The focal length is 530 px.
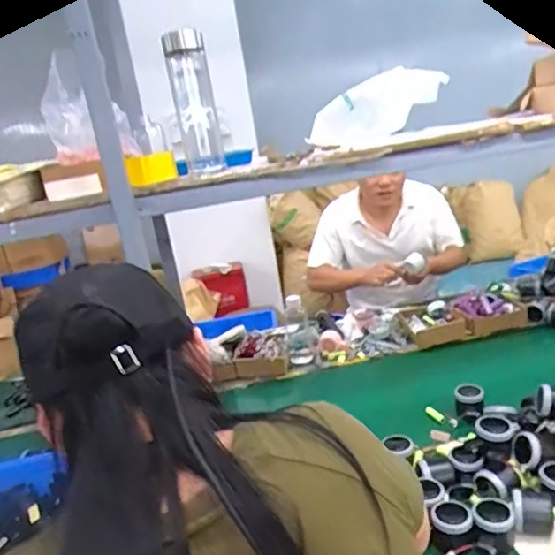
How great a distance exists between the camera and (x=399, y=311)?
5.422ft

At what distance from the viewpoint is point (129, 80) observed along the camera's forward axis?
3.956 ft

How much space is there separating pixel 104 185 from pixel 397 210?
1.330 metres

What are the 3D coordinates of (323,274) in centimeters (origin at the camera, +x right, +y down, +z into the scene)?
(18.2, -1.2, 208.5)

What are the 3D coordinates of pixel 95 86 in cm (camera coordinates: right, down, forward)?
(-24.8, -26.0, 72.3)

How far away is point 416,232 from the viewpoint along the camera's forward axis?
6.627 feet

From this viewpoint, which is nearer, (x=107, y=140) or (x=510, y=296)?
(x=107, y=140)

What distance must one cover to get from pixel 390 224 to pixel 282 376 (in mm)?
832

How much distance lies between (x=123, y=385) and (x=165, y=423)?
4.8 cm

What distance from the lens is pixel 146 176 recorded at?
89.1 centimetres

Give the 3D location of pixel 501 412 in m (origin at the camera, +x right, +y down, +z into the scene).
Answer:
(0.434, 0.261, 1.030)

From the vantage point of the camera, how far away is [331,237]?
2031mm

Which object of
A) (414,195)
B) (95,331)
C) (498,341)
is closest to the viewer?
(95,331)

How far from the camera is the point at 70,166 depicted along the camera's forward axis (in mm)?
955

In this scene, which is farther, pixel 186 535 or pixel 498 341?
pixel 498 341

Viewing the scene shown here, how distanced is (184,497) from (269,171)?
1.826 ft

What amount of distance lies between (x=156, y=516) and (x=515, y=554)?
0.610m

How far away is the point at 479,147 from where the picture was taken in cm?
91.3

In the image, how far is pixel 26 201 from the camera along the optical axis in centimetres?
90.5

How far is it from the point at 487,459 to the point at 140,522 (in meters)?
0.676

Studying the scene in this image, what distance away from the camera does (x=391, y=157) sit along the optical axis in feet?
2.909

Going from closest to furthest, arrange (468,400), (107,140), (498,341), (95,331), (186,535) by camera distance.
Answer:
(186,535) → (95,331) → (107,140) → (468,400) → (498,341)

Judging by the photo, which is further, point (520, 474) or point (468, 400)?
point (468, 400)
